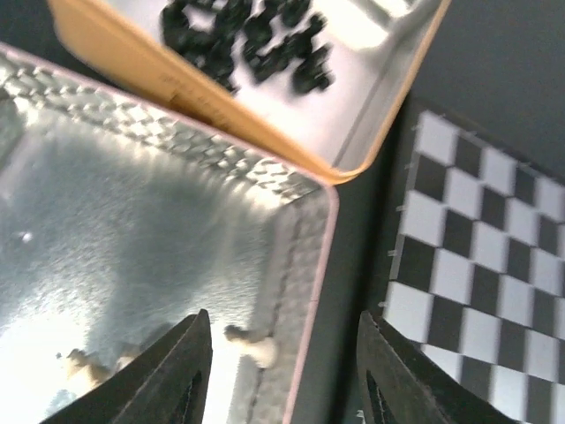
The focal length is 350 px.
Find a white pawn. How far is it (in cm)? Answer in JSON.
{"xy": [261, 349], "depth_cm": 18.3}
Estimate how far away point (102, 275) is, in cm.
17.3
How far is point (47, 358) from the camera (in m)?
0.158
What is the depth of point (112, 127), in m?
0.183
